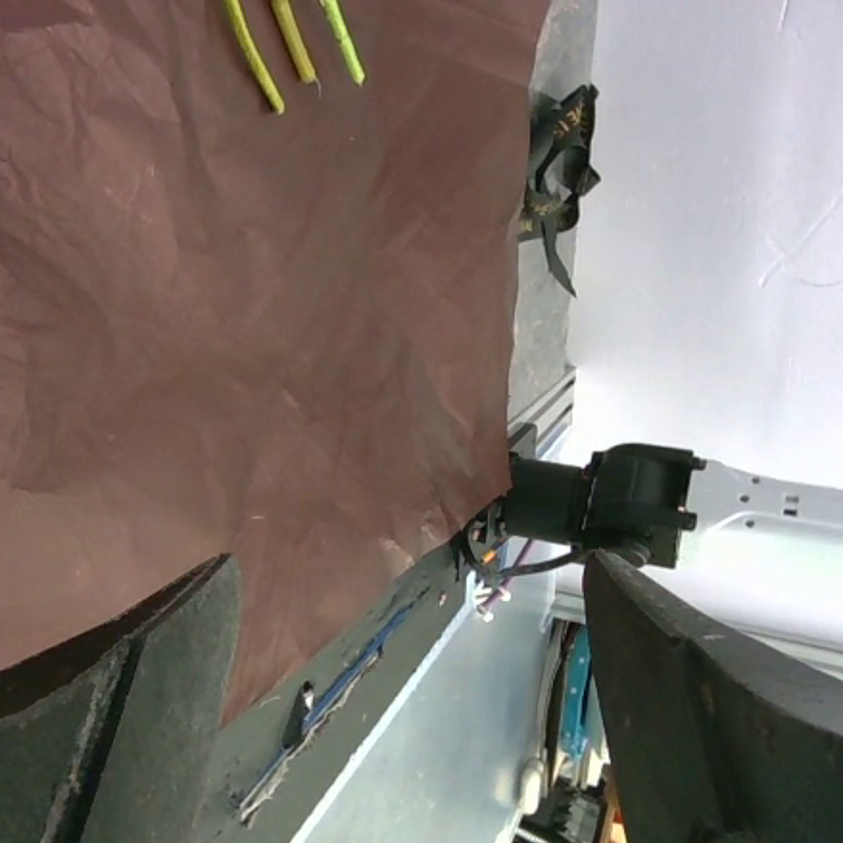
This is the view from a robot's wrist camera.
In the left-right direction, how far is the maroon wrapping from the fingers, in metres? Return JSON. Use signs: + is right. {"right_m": -0.080}
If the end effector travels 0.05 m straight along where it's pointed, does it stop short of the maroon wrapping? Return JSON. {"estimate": true}
